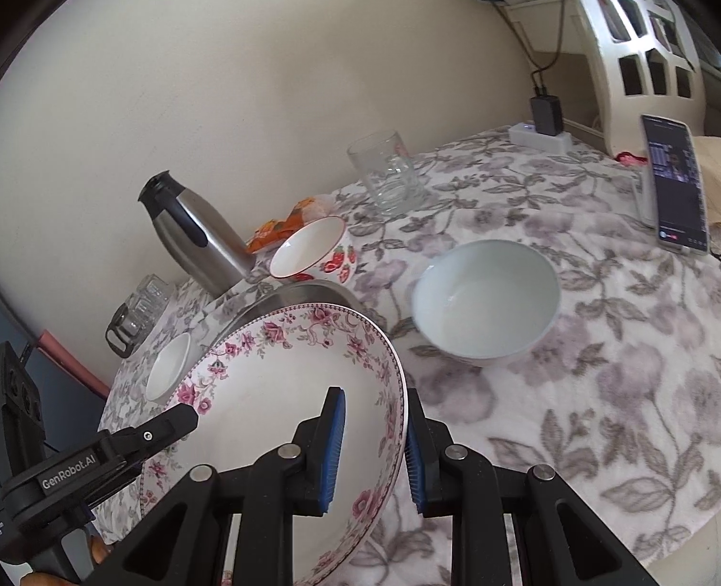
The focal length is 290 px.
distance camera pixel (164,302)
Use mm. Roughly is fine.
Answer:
roughly 684 mm
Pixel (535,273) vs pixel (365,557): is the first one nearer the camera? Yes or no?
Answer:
no
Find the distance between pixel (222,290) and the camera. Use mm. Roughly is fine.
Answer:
roughly 528 mm
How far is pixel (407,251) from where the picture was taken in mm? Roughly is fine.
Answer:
roughly 358 mm
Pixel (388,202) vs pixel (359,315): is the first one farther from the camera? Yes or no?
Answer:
yes
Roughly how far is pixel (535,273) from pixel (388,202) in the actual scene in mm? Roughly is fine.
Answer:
roughly 270 mm
